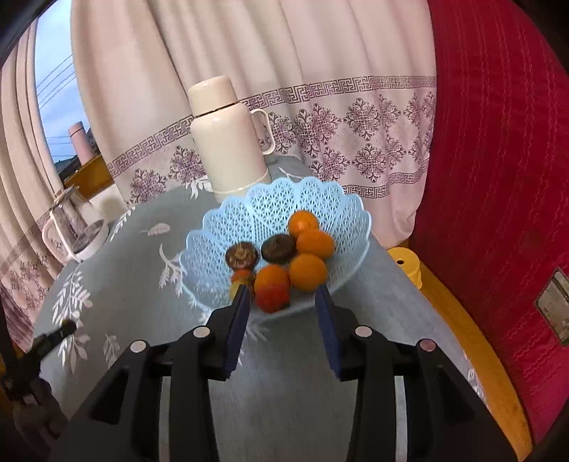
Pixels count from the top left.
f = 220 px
measured depth of the spot at pixel (x=308, y=288):
20.1 cm
the spot at pixel (x=286, y=420) distance to camera:
12.2 cm
the spot at pixel (x=119, y=283) ↔ the spot at pixel (x=308, y=288) distance:
33.7 cm
the spot at pixel (x=391, y=261) to the spot at pixel (x=262, y=272) dist:
14.3 cm
camera depth of the spot at pixel (x=262, y=272):
21.1 cm
straight-line distance the spot at pixel (x=333, y=192) to the spot at pixel (x=286, y=420):
25.3 cm
distance from camera to the spot at pixel (x=391, y=261):
22.4 cm
sensor-to-spot at pixel (x=215, y=275) distance:
25.1 cm
